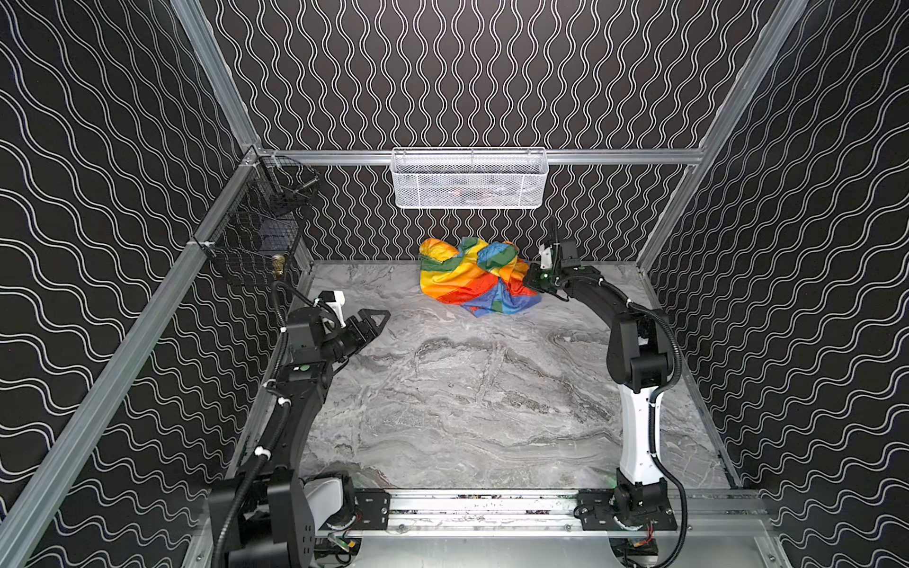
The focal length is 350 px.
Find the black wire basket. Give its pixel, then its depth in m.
(252, 242), 0.945 m
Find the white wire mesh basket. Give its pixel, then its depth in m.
(467, 180), 0.616 m
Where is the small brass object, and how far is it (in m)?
(278, 260), 0.825 m
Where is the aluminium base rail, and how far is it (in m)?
(428, 513), 0.768 m
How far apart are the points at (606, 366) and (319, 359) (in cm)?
53.2
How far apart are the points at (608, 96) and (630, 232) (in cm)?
46.2
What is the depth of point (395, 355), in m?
0.997
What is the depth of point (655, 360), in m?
0.607
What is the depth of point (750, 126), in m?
0.819
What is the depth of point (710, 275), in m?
0.931
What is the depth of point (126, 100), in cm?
57.3
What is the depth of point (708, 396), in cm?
94.3
